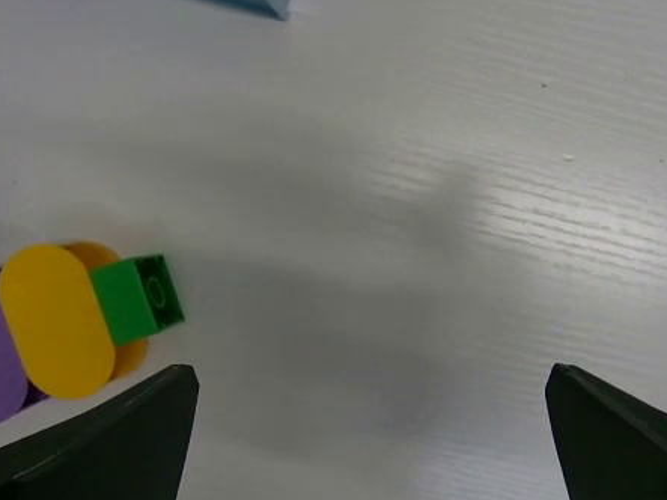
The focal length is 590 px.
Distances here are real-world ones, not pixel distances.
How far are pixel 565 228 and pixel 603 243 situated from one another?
0.054 ft

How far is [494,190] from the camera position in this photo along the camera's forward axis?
23.9cm

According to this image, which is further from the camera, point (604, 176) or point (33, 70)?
point (33, 70)

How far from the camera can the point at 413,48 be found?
242mm

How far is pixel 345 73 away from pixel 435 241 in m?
0.078

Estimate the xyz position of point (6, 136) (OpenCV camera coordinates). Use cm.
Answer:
(-14.4, -5.0, 27.7)

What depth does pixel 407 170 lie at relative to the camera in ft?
0.805

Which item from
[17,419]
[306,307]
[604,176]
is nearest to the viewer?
[604,176]

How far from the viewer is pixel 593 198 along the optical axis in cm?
23.2

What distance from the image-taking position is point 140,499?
113mm

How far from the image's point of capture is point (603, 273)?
23.3cm

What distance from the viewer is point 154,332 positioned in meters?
0.238

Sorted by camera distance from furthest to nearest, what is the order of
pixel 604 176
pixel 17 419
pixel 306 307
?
1. pixel 17 419
2. pixel 306 307
3. pixel 604 176

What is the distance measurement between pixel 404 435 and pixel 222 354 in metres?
0.088

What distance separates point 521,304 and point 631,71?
0.332 ft

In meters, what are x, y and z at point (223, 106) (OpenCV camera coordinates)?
(-0.046, -0.060, 0.258)

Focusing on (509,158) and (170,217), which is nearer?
(509,158)

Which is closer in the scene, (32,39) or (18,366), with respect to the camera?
(18,366)

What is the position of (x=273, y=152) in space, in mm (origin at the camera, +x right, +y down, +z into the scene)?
(-25, -40, 255)

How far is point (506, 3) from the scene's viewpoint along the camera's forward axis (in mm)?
234

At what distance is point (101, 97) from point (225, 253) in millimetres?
85

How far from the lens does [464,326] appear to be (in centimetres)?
24.5

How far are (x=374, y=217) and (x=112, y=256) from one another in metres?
0.115
